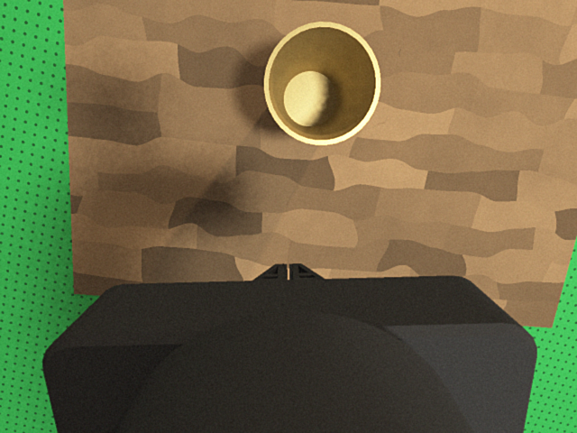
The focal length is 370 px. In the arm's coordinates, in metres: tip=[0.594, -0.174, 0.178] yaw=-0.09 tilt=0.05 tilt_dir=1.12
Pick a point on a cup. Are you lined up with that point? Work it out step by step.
Cup: pixel (322, 83)
Spot straight below the gripper: (282, 197)
Offset right in the image ~ 0.040 m
Offset up in the image ~ 0.105 m
Image right, in the arm's axes = (cos(yaw), sin(yaw)) = (cos(-0.09), sin(-0.09)) = (0.996, -0.090)
Image up, in the arm's axes = (-sin(yaw), cos(yaw)) = (0.090, 0.996)
Move = offset right * image right + offset up * image up = 0.040 * (0.996, -0.090) + 0.105 * (0.090, 0.996) = (0.049, 0.101) m
New position = tip + move = (0.594, -0.174) + (0.049, 0.101) = (0.643, -0.073) m
Length of the move = sqrt(0.049**2 + 0.101**2) = 0.112 m
Lined up (within 0.02 m)? 0.112 >= 0.02, so no
